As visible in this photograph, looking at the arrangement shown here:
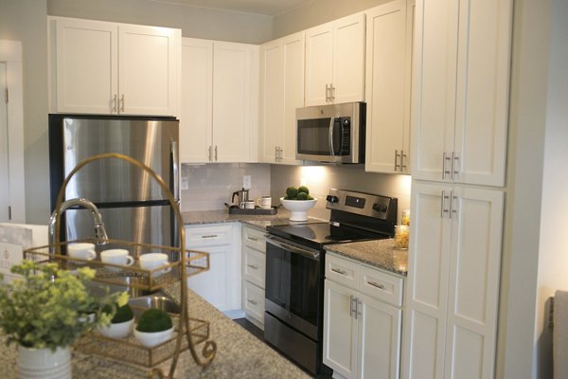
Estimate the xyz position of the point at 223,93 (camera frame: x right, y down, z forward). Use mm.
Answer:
(-518, -829, 4598)

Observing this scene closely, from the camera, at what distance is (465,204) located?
2.42 meters

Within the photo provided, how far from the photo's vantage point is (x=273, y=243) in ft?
12.6

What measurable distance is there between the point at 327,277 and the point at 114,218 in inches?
61.3

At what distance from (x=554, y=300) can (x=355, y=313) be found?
3.73 feet

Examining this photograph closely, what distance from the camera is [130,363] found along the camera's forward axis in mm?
1370

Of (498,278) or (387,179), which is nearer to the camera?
(498,278)

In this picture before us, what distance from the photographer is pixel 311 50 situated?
3969mm

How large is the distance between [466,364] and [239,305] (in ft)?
7.94

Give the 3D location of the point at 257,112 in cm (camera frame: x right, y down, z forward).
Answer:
(-23, -69, 474)

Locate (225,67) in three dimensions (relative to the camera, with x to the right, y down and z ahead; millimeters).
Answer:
(-501, -1046, 4586)

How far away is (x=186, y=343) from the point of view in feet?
5.02

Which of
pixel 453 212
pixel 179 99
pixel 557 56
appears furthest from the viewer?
pixel 179 99

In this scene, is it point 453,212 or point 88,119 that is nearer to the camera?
point 453,212

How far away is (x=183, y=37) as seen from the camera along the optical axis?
4.44 m

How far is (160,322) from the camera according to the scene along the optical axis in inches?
55.2

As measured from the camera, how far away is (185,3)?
182 inches

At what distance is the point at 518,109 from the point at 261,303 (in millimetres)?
2622

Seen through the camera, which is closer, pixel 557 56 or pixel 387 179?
pixel 557 56

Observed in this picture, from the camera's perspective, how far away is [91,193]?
3.68 m

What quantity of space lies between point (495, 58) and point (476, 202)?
2.04 feet

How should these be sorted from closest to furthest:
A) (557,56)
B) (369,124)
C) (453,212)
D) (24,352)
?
1. (24,352)
2. (557,56)
3. (453,212)
4. (369,124)

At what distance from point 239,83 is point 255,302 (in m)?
1.87
